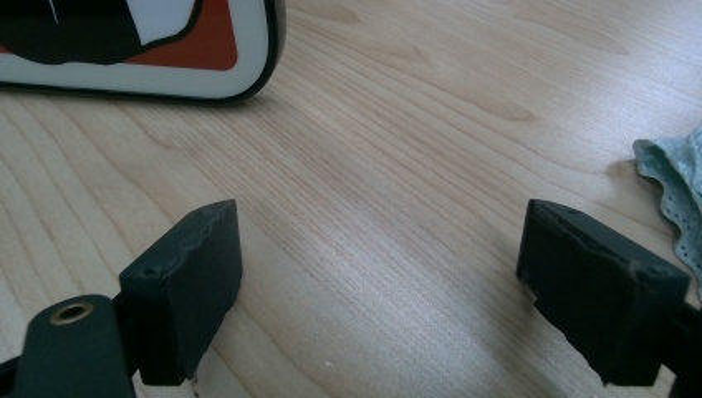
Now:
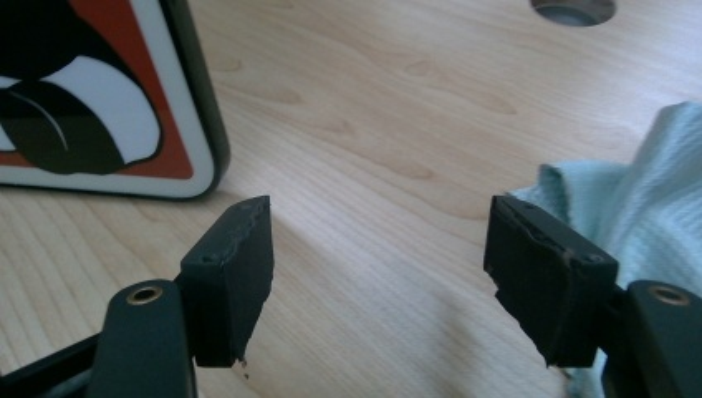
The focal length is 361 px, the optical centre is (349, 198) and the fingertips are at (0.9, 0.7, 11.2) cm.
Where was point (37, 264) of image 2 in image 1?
[2, 193]
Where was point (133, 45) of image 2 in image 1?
out of view
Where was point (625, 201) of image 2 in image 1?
out of view
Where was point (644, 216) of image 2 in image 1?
out of view
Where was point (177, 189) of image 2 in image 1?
[211, 85]
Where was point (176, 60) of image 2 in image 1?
out of view
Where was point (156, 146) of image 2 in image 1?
[188, 19]
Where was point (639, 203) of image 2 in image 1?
out of view
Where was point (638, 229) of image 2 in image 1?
out of view
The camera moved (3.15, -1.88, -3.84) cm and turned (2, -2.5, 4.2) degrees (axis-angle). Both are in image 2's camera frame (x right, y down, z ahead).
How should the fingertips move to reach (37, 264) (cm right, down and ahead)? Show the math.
In image 1: (2, 193)
Lens distortion: small
Without the rotation = (2, 193) rotated by (-2, 2.5, -4.2) degrees = (32, 229)
Shift in y = 229 - 264 = -35 px
Pixels from centre = 229 - 198 = 31 px
Depth = (focal length · move down - pixels from centre · move ahead) / shift = (361 · (-1.88) - 31 · (-3.84)) / (-35) = (-678.68 - (-119.04)) / (-35) = -559.64 / (-35) = 16.0 cm
Right of the camera ≈ -14.0 cm
Down from the camera ≈ 2.9 cm
From the fingertips = (right, down, depth) - fingertips = (-14.0, 2.9, 16.0) - (0.9, 0.7, 11.2) = (-14.9, 2.2, 4.8) cm
Between the fingers? no
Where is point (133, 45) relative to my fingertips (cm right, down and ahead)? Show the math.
In image 1: out of view, so can't triangulate
Depth ≈ 11.9 cm
Right of the camera = (x - centre x) · depth / focal length = (133 - 349) · 11.9 / 361 = -7.1 cm
Down from the camera = (y - centre y) · depth / focal length = (45 - 198) · 11.9 / 361 = -5.0 cm
From the fingertips = (right, down, depth) - fingertips = (-7.1, -5.0, 11.9) - (0.9, 0.7, 11.2) = (-8.0, -5.7, 0.7) cm
Between the fingers? no
